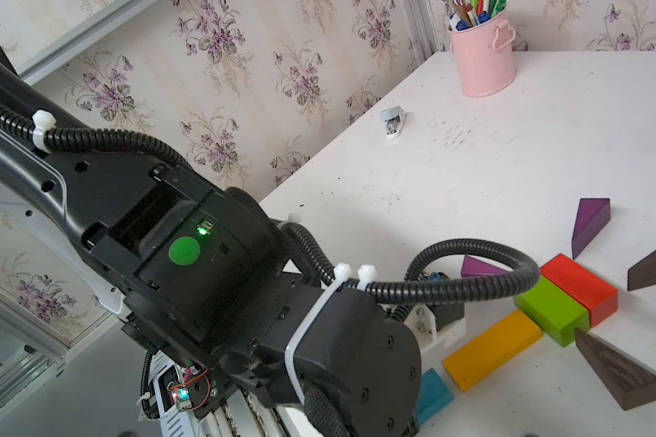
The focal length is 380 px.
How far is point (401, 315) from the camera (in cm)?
18.5
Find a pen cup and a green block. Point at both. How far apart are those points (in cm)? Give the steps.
Pen cup: pixel (482, 43), depth: about 62.7 cm
Green block: pixel (558, 313), depth: about 33.7 cm
Offset across the image: about 36.9 cm
Depth offset = 62.7 - 33.7 = 29.0 cm
Straight-line distance = sqrt(offset across the image^2 + depth offset^2) = sqrt(36.9^2 + 29.0^2) = 46.9 cm
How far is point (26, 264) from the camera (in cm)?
67.9
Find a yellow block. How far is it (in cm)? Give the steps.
Location: (513, 334)
Edge pixels: (451, 377), (532, 321)
Size in pixels = sqrt((532 - 451)^2 + (377 - 321)^2) = 98 px
Physical size: about 9.1 cm
Distance from the camera = focal length * physical size / size in pixels = 380 * 9.1 / 98 = 35.3 cm
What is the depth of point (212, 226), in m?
0.20
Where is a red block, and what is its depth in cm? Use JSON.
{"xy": [565, 273], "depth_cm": 35.7}
